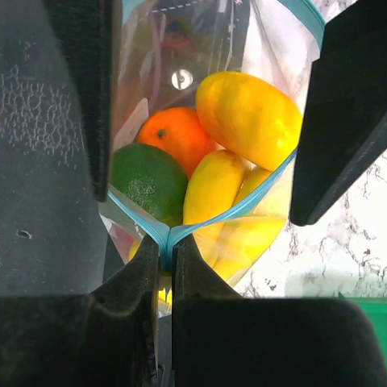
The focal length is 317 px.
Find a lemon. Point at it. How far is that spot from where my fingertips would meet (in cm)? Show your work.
Where the fingertips would meet: at (174, 237), depth ≈ 14.9 cm
Lemon: at (249, 113), depth ≈ 20.0 cm
Ahead = object depth − fingertip depth = 20.0 − 14.9 = 5.1 cm
Right of the fingertips ≈ 4.5 cm
Down from the fingertips ≈ -7.2 cm
Total distance = √(ahead² + right² + down²) = √(5.1² + 4.5² + (-7.2)²) = 9.9 cm
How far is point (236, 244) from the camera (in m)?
0.20
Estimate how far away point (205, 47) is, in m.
0.44
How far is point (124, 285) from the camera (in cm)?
8.3
